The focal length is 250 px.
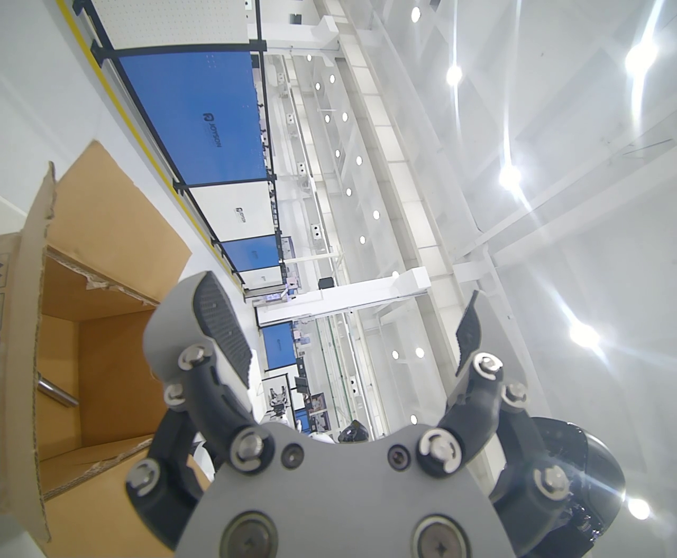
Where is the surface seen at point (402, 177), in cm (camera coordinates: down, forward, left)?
(-235.2, 581.2, -130.0)

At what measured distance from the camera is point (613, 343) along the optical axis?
307.9 centimetres

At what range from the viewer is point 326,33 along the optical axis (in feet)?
20.83

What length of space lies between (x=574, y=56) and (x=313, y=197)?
6320 mm

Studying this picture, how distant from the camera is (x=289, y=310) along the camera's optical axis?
234.77 inches

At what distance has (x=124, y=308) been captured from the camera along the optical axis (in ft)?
1.34

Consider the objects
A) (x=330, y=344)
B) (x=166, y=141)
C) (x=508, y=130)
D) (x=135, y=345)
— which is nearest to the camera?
(x=135, y=345)

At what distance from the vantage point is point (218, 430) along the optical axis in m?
0.07

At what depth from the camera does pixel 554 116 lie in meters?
3.26

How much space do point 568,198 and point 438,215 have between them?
2.39 meters

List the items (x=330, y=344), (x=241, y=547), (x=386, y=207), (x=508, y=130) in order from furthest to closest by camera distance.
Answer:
(x=330, y=344), (x=386, y=207), (x=508, y=130), (x=241, y=547)

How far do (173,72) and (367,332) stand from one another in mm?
6988

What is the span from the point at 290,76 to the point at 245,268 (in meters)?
7.40

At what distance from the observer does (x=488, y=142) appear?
417.3 cm

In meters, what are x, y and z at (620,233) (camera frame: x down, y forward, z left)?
(-0.561, 2.877, -3.397)

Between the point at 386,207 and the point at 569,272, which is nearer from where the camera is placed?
the point at 569,272

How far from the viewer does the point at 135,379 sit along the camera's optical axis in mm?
432

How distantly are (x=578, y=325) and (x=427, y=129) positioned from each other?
450.6cm

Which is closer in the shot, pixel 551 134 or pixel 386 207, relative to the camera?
pixel 551 134

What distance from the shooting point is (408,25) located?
506.4 cm

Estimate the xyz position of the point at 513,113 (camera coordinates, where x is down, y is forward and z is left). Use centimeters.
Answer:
(-256.9, 374.4, -258.9)

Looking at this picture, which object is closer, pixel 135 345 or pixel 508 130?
pixel 135 345

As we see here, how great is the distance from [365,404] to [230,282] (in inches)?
193.85
